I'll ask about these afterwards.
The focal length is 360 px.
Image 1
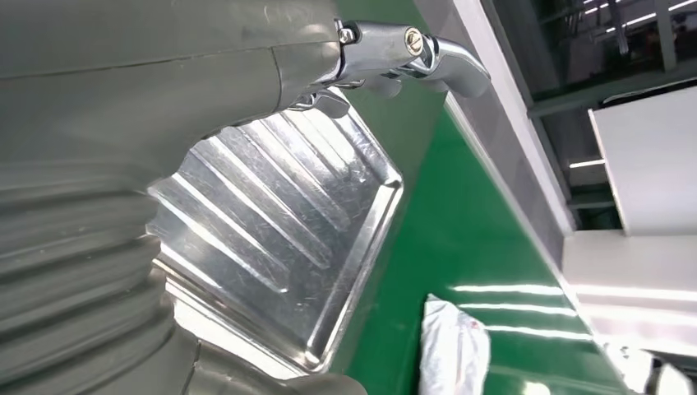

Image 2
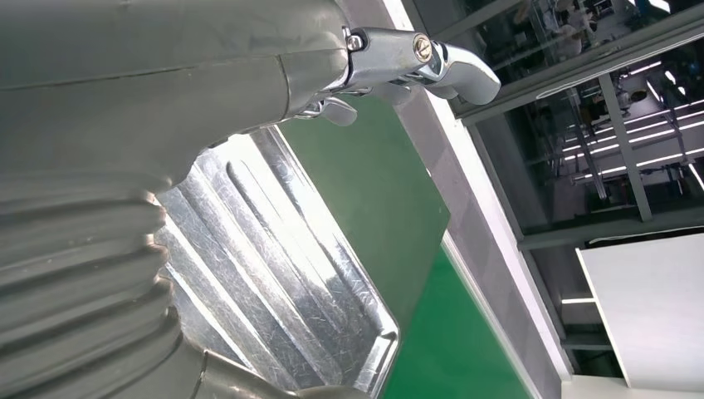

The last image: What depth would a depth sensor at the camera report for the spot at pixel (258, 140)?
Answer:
Maybe 338 millimetres.
